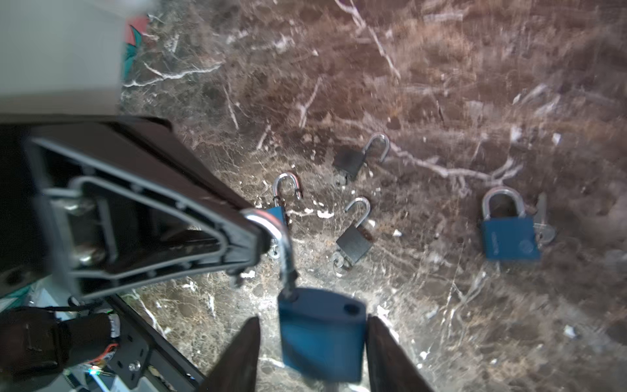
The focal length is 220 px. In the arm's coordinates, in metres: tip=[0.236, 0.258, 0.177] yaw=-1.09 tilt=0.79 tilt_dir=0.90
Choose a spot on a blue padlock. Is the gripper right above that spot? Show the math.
Blue padlock: at (322, 335)
Spot straight below the gripper: (308, 328)
Offset right in the image ≈ 0.009 m
Offset up in the image ≈ 0.001 m
Image right, in the arm's axes = (cos(yaw), sin(yaw)) = (cos(-1.09), sin(-1.09)) = (0.462, -0.887)
Image up, in the arm's axes = (-sin(yaw), cos(yaw)) = (0.887, 0.462)
Move = offset right × image right + offset up × image up = 0.009 × (0.462, -0.887) + 0.001 × (0.887, 0.462) = (0.005, -0.008) m
Goal = tip + move = (0.236, 0.258) + (0.005, -0.008) = (0.241, 0.250) m
Length of the move = √(0.005² + (-0.008)²) = 0.009 m
Lined up (within 0.02 m)? 0.009 < 0.02, so yes
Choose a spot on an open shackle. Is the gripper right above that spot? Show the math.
Open shackle: at (283, 247)
Spot straight below the gripper: (308, 328)
Offset right in the image ≈ -0.003 m
Offset up in the image ≈ 0.031 m
Image right, in the arm's axes = (cos(yaw), sin(yaw)) = (cos(-1.09), sin(-1.09)) = (0.462, -0.887)
Image up, in the arm's axes = (-sin(yaw), cos(yaw)) = (0.887, 0.462)
Move = offset right × image right + offset up × image up = -0.003 × (0.462, -0.887) + 0.031 × (0.887, 0.462) = (0.026, 0.017) m
Goal = tip + move = (0.236, 0.258) + (0.026, 0.017) = (0.262, 0.275) m
Length of the move = √(0.026² + 0.017²) = 0.031 m
Lined up (within 0.02 m)? 0.031 ≥ 0.02, so no
